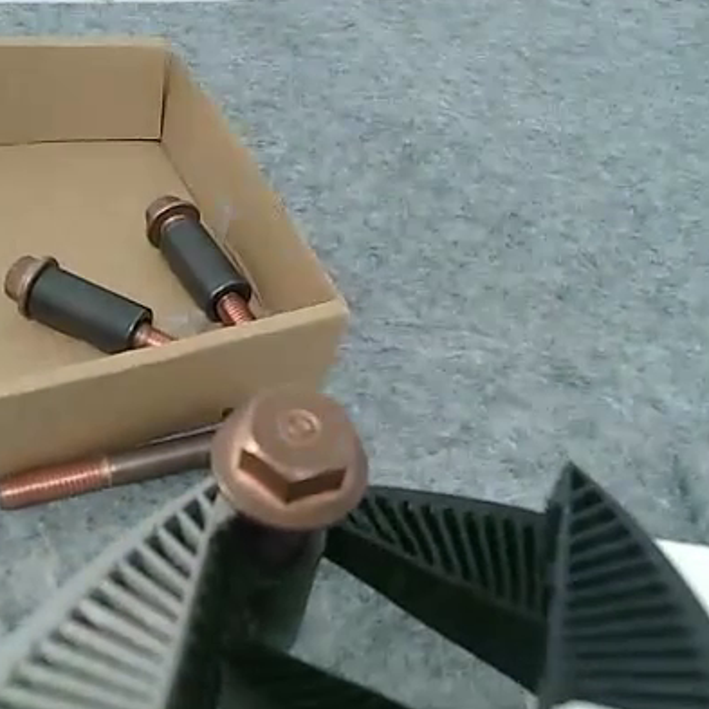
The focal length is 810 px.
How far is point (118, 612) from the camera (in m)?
0.10
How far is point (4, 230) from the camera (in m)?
0.34
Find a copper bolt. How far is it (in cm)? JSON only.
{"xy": [291, 464], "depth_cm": 10.9}
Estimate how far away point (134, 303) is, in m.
0.30
